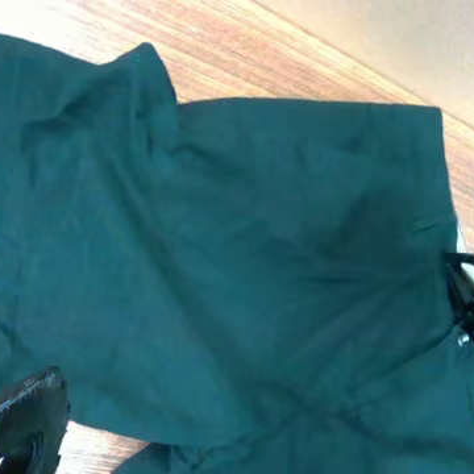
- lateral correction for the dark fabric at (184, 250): left
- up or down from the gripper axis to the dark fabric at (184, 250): down
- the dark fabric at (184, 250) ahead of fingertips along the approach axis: 9 in
